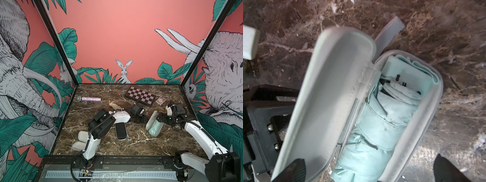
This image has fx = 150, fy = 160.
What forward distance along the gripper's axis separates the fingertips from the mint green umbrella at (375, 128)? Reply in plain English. Looks like 5.2 centimeters.
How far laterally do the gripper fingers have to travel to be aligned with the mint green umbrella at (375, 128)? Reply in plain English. It comes to 0.7 centimeters to the right.
